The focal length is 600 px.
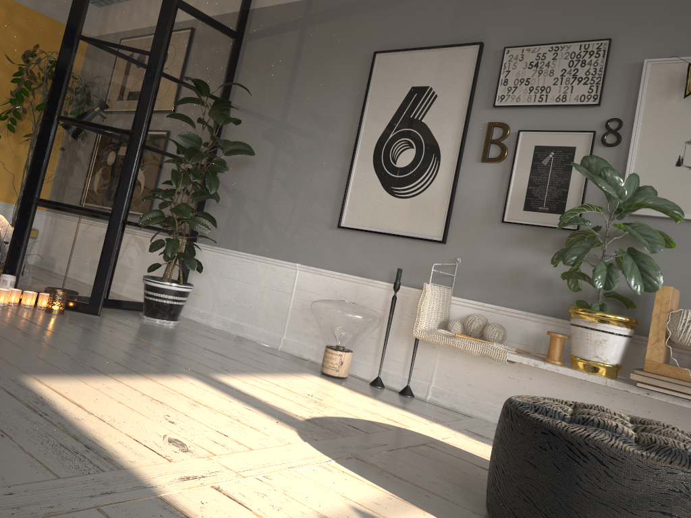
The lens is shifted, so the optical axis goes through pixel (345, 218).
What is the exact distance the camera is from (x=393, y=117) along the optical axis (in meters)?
3.89

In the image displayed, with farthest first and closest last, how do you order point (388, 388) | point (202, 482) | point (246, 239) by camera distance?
point (246, 239), point (388, 388), point (202, 482)

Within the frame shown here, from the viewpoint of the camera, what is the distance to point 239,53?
5.04m

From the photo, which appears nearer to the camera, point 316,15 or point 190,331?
point 190,331

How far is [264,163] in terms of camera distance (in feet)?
15.0

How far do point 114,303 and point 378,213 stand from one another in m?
2.10

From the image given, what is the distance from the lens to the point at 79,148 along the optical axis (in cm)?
390

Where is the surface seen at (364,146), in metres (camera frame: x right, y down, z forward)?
(0.12, -0.48, 3.99)

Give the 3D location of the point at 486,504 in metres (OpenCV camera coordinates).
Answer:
(0.41, 0.83, 1.73)

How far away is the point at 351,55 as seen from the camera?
4.25m

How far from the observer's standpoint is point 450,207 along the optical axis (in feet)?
11.4

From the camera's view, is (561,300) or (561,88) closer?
(561,300)

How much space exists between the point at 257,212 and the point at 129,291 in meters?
1.13

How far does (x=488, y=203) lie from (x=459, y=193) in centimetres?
20

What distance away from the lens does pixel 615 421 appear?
1.72 m

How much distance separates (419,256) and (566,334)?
3.15ft

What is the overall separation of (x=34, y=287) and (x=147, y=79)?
5.02 feet

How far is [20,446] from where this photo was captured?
1.54 m

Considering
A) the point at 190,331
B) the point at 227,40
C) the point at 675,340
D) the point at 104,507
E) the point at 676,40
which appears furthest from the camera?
the point at 227,40

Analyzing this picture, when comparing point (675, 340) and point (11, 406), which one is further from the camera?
point (675, 340)

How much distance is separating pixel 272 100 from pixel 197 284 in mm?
1579

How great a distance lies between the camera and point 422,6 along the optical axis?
3.95 metres

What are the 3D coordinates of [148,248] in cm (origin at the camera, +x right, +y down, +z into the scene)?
(-151, 23, 457)
